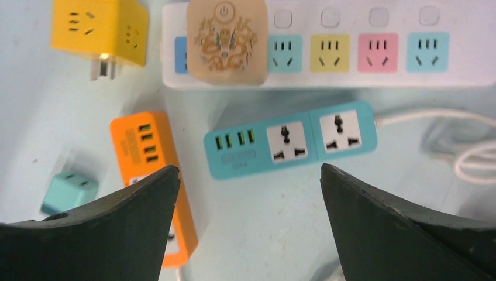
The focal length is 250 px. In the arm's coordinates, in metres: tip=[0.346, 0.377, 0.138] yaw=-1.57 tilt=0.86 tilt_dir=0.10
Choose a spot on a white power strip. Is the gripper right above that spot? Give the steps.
White power strip: at (434, 33)
Going straight down, the gripper lands at: (260, 157)
Offset right in the picture ≈ 0.151 m
Offset up in the picture ≈ 0.109 m
Picture right, in the arm's axes = (cos(yaw), sin(yaw)) = (cos(-1.57), sin(-1.57)) = (0.001, -1.000)
Picture up, in the arm's axes = (-sin(yaw), cos(yaw)) = (1.000, 0.001)
Move = offset right * picture right + offset up * picture up = 0.151 * (0.001, -1.000) + 0.109 * (1.000, 0.001) = (0.109, -0.151) m
Goal = tip + move = (0.346, 0.377) + (0.109, -0.151) = (0.455, 0.226) m
Length of the move = sqrt(0.109^2 + (-0.151)^2) = 0.186 m
Lined up (within 0.02 m)? 0.186 >= 0.02, so no
